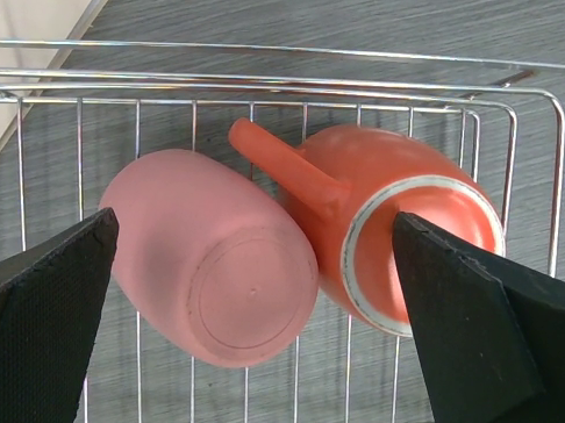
To shift a digital zoom from framing the orange cup seen at [347, 180] to framing the pink cup seen at [215, 266], which horizontal direction must the view pan in the image, left or right?
(1) left
(2) right
(1) left
Suppose the orange cup seen at [347, 180] stays put and the pink cup seen at [215, 266] is blown toward it. Would the pink cup seen at [215, 266] drift to the right in the photo?
(1) no
(2) yes
(2) yes
If you slide a card upward over the picture from the bottom, which of the orange cup seen at [347, 180] or the pink cup seen at [215, 266] disappears later?
(1) the pink cup
(2) the orange cup
(2) the orange cup
